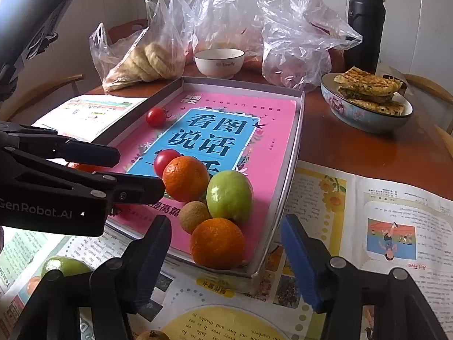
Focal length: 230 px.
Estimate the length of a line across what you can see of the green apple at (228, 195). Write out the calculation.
Physical size ≈ 3.7 cm
Edge pixels: (207, 189), (252, 202)
Size in pixels = √((252 − 207)² + (202 − 189)²) = 47 px
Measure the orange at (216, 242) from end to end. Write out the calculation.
Physical size ≈ 3.5 cm
Edge pixels: (190, 241), (244, 245)
Size in pixels = √((244 − 190)² + (245 − 241)²) = 54 px
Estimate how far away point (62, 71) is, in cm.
85.6
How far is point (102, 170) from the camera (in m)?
0.222
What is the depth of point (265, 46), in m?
0.418
